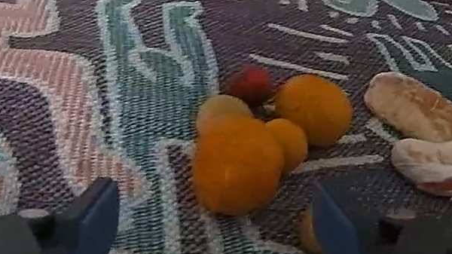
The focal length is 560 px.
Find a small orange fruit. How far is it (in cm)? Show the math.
Pixel: (315, 105)
Edges: (286, 81), (344, 133)
Size in the image = sqrt((344 - 286)**2 + (133 - 81)**2) = 78 px
Real size ~ 3.8 cm
Depth = focal length * real size / size in the image = 560 * 3.8 / 78 = 27.3 cm
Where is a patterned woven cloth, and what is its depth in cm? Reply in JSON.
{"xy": [18, 53], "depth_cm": 28.7}
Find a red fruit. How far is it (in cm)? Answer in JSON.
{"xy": [252, 84], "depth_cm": 28.4}
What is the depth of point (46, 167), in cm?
22.8
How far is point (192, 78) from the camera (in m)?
0.300
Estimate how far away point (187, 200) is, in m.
0.227
